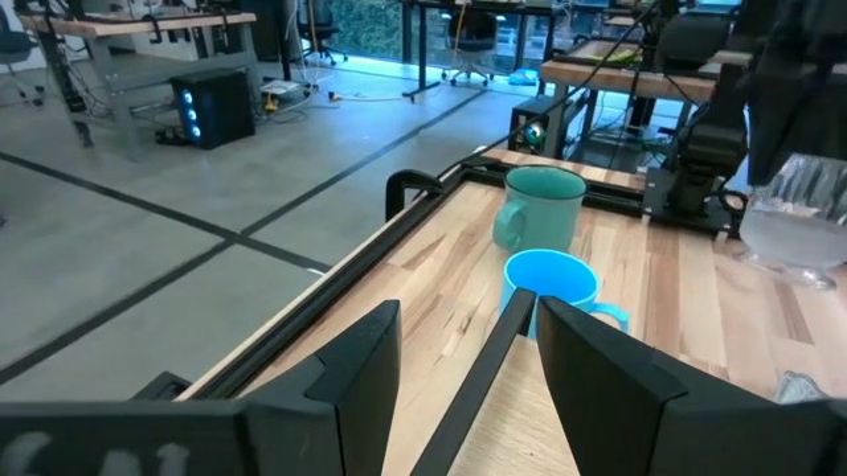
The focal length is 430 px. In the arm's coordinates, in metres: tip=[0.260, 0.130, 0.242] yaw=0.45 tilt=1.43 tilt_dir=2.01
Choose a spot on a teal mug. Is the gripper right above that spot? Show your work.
Teal mug: at (543, 205)
Where the gripper would land: below the picture
Offset right in the picture ≈ 0.135 m
Offset up in the picture ≈ 0.402 m
Picture right, in the arm's axes = (cos(yaw), sin(yaw)) = (cos(0.45), sin(0.45)) = (0.900, 0.435)
Picture up, in the arm's axes = (-sin(yaw), cos(yaw)) = (-0.435, 0.900)
Move = offset right × picture right + offset up × picture up = 0.135 × (0.900, 0.435) + 0.402 × (-0.435, 0.900) = (-0.053, 0.421) m
New position = tip + move = (0.260, 0.130) + (-0.053, 0.421) = (0.207, 0.551) m
Length of the move = √((-0.053)² + 0.421²) = 0.424 m
Lined up (within 0.02 m)? 0.424 ≥ 0.02, so no
